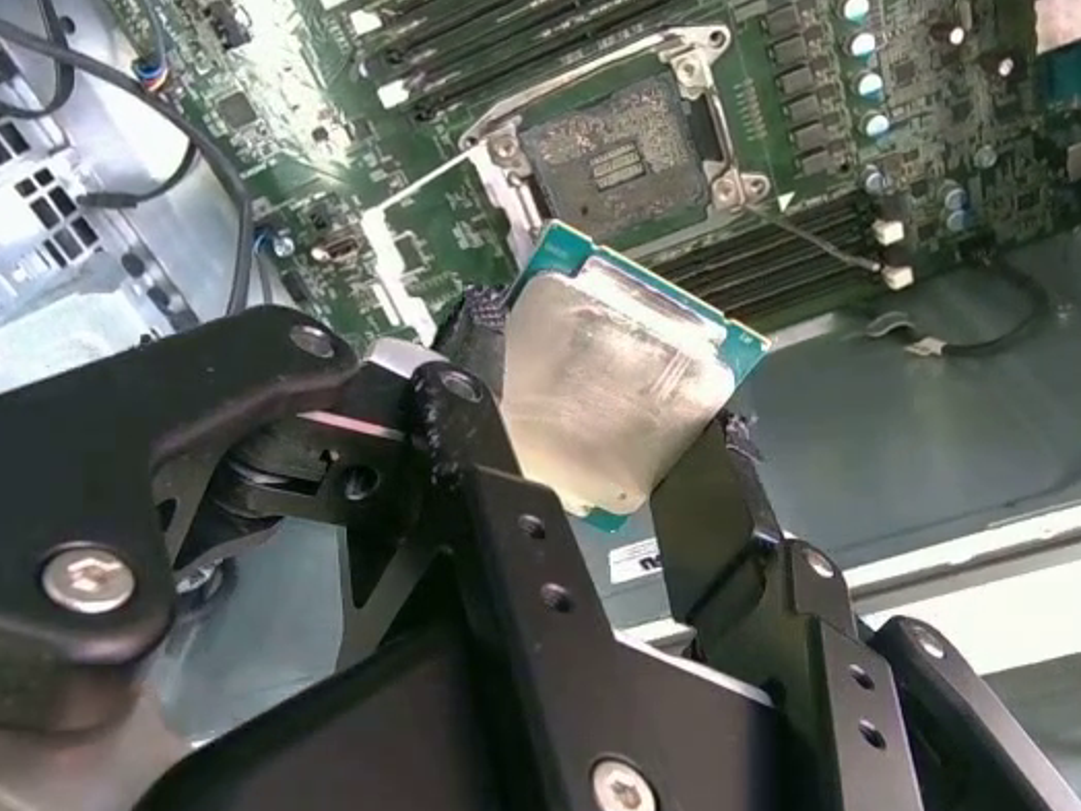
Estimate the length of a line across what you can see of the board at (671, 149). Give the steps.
Real span ≈ 30.3 cm
Opposite edges: (230, 149), (1065, 149)
Apparent span = 1065 - 230 = 835 px
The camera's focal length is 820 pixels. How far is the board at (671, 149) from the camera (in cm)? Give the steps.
Distance = focal length · real span / apparent span = 820 · 30.3 / 835 = 29.8 cm
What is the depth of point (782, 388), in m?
0.320
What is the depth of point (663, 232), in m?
0.320
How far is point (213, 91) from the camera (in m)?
0.294
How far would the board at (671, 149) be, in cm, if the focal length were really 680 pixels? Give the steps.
Distance = focal length · real span / apparent span = 680 · 30.3 / 835 = 24.7 cm
